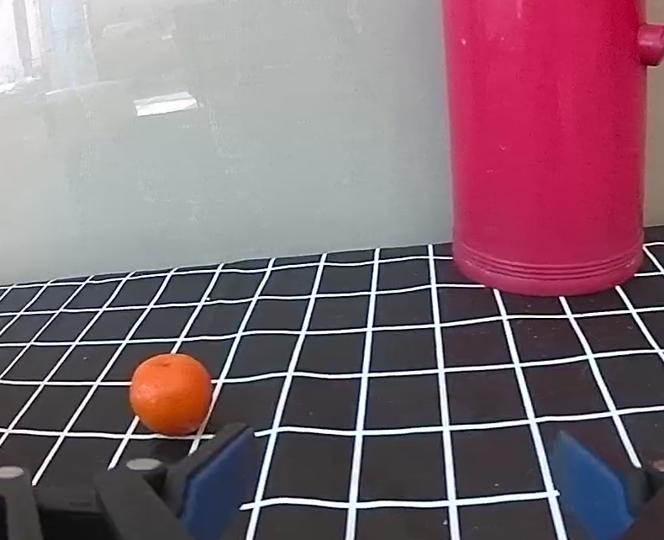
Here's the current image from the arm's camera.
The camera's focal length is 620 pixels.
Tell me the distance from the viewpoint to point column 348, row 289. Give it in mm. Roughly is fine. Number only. 411
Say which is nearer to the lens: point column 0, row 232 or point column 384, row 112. point column 384, row 112
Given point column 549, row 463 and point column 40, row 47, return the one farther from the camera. point column 40, row 47
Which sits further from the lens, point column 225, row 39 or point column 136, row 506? point column 225, row 39
